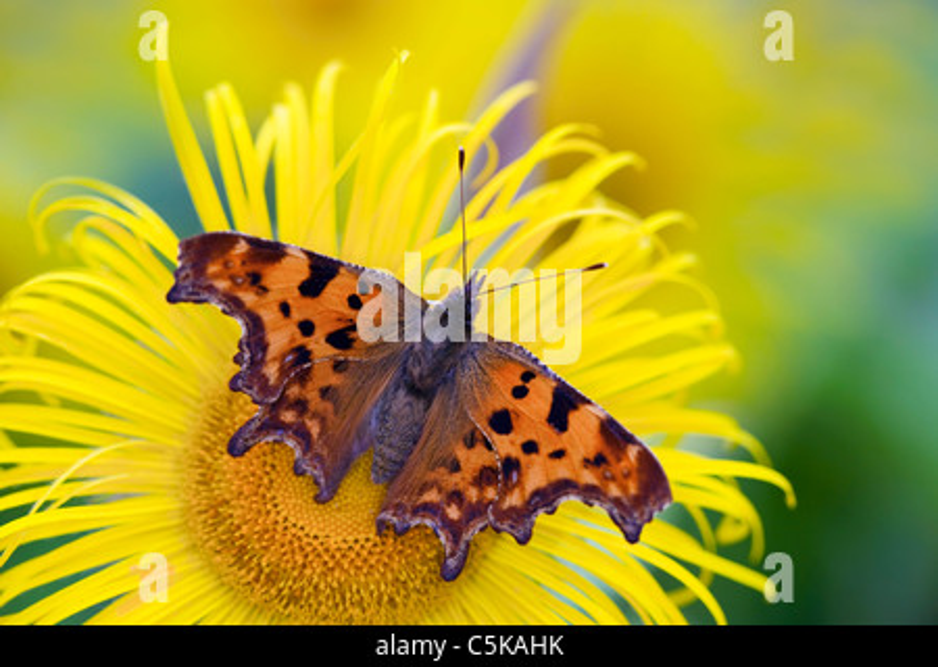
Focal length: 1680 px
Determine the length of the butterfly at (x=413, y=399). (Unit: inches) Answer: Roughly 1.9 in.
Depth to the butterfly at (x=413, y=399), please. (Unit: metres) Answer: 0.160 m from the camera.
